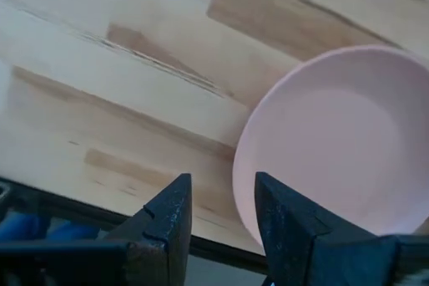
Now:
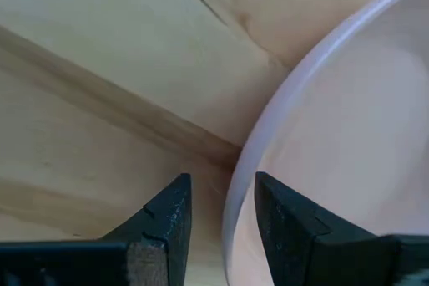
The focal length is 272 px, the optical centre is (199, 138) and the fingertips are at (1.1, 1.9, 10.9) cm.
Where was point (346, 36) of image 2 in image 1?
[283, 81]
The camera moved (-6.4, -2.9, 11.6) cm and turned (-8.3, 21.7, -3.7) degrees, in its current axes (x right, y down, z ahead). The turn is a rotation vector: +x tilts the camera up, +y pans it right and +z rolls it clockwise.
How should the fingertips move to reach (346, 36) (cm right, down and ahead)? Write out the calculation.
In image 1: (283, 81)
Lens distortion: small
Corrected for the turn = (283, 81) rotated by (8.3, -21.7, 3.7) degrees = (183, 44)
Disparity in x = 183 - 346 = -163 px
Pixels from centre = 183 - 199 = -16 px
Depth = (focal length · move right - pixels from centre · move ahead) / disparity = (272 · (-6.4) - (-16) · 11.6) / (-163) = (-1740.8 - (-185.6)) / (-163) = -1555.2 / (-163) = 9.5 cm
Right of the camera = (x - centre x) · depth / focal length = (346 - 199) · 9.5 / 272 = 5.1 cm
Down from the camera = (y - centre y) · depth / focal length = (36 - 138) · 9.5 / 272 = -3.6 cm
Offset = (right, down, depth) - fingertips = (5.1, -3.6, 9.5) - (1.1, 1.9, 10.9) = (4.0, -5.5, -1.4) cm
Between the fingers? no
